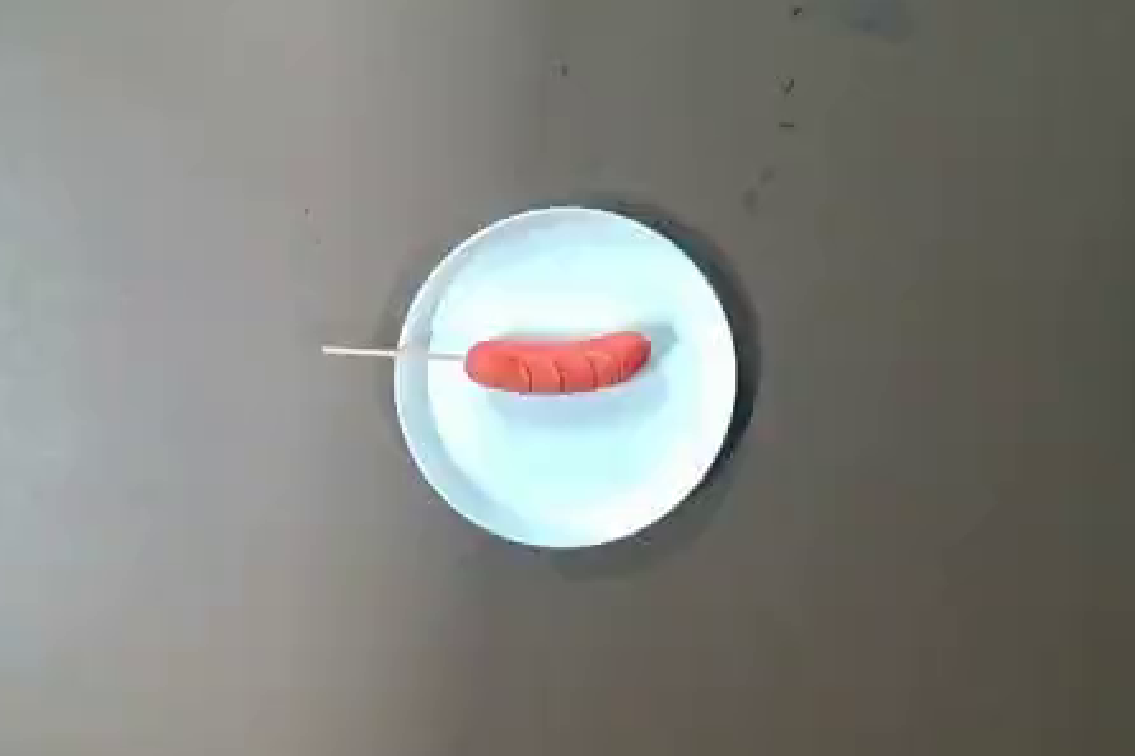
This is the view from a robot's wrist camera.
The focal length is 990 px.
Q1. Planning a pinch grasp on the plate at (563, 474): how wide is it?
A1. About 18.6 cm.

Q2. What's the camera depth reading for the plate at (563, 474)?
A2. About 55.9 cm.

